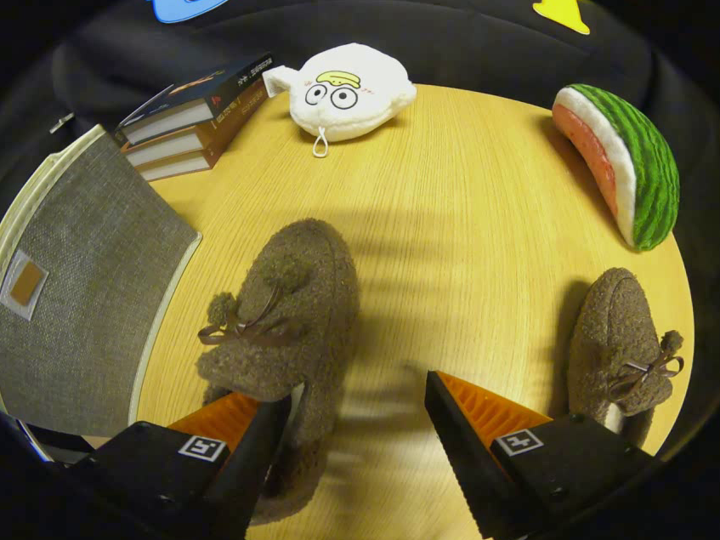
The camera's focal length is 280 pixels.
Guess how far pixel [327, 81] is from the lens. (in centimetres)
25.0 cm
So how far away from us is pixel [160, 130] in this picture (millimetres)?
241 mm
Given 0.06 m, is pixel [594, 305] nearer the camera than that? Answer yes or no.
no
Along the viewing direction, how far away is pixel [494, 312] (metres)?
0.198 m
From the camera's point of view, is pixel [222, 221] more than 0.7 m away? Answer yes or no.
no
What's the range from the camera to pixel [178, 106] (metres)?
0.217 m
